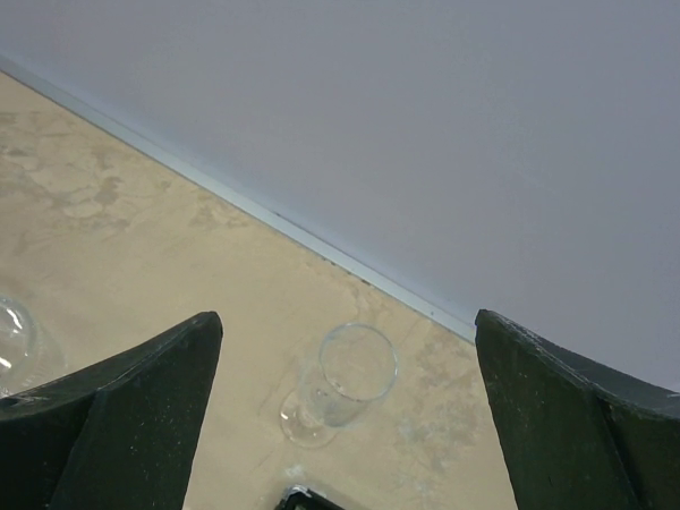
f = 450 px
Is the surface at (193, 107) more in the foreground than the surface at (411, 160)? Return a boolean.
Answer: False
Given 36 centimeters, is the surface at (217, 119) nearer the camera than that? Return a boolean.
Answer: False
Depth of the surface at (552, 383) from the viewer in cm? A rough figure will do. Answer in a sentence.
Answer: The camera's distance to the surface at (552, 383) comes out to 9 centimeters.
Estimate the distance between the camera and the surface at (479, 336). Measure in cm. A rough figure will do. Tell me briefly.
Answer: The surface at (479, 336) sits 14 centimeters from the camera.
